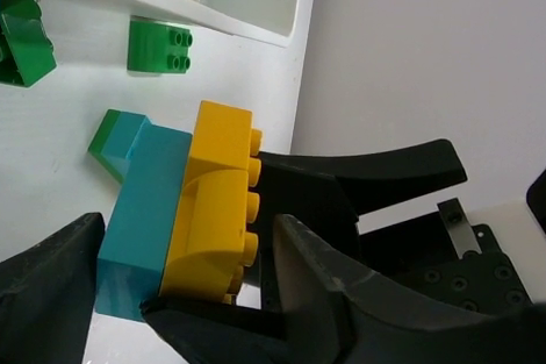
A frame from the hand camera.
Operator: How wide is the teal brick at pixel 143,223 where the fingers would close on it? (in centimeters) Roughly is fine. Don't use digits.
Robot: Two centimetres
Operator: The teal brick at pixel 143,223 — real length? (in centimeters) Roughly is fine. Don't use digits.
Robot: Seven centimetres
Operator: Camera distance of the teal brick at pixel 143,223? (in centimeters) Roughly is fine. Don't use digits.
Robot: Fourteen centimetres
